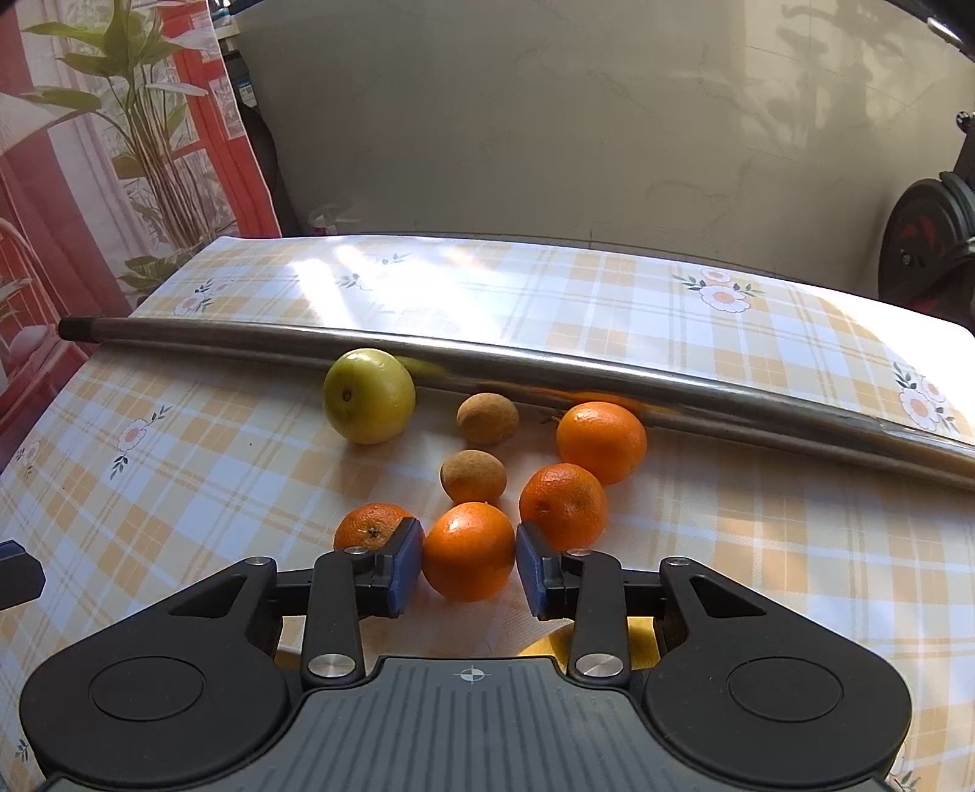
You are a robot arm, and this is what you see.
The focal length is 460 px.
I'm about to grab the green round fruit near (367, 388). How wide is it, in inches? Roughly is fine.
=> The green round fruit near (367, 388) has a width of 2 inches.
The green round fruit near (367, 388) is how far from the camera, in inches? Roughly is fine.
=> From the lens, the green round fruit near (367, 388) is about 9 inches away.
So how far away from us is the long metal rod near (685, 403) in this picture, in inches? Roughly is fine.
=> The distance from the camera to the long metal rod near (685, 403) is 8 inches.
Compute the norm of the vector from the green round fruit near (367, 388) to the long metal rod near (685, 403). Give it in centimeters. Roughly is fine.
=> Measured in 3D, the distance from the green round fruit near (367, 388) to the long metal rod near (685, 403) is 16 centimeters.
